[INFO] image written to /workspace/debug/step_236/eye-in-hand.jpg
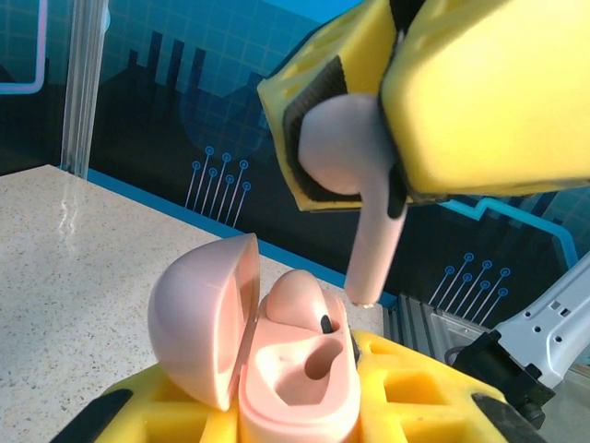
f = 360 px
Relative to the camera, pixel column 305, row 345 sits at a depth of 7 cm.
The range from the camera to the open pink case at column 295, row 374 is 7 cm.
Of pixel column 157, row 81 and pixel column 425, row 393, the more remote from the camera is pixel column 157, row 81.
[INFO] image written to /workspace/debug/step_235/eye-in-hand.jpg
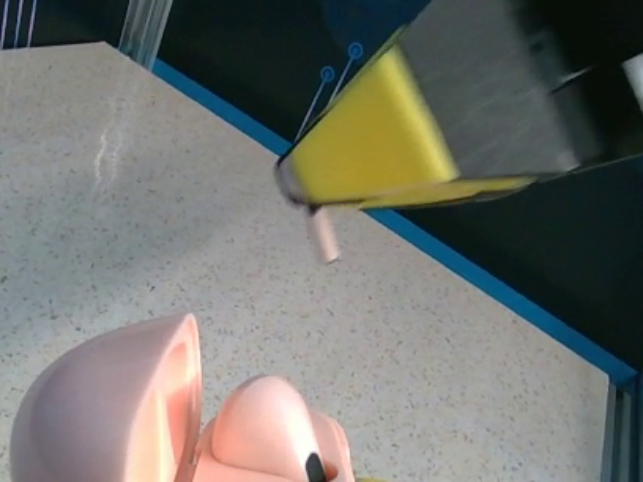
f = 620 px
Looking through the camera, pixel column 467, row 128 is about 16 cm away.
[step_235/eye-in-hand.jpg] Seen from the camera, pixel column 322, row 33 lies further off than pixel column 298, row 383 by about 31 cm.
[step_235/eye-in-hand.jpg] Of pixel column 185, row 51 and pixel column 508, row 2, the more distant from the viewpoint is pixel column 185, row 51.
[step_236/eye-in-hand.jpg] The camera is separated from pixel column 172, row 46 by 65 cm.
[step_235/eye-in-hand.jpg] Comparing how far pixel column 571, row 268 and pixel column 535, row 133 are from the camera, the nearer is pixel column 535, row 133.
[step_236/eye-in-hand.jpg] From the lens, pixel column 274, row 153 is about 68 cm away.
